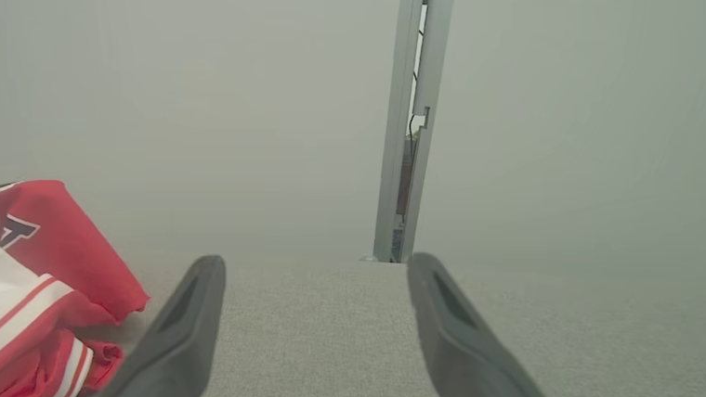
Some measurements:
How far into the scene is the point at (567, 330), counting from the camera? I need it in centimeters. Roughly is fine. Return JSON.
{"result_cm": 39}
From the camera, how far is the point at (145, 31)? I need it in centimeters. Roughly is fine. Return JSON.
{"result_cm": 69}
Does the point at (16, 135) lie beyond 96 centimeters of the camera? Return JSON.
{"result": false}
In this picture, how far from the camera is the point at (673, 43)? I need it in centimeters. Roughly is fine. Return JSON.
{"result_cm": 70}
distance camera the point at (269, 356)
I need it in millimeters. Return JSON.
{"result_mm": 320}
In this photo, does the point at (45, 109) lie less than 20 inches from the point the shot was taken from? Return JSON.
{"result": false}
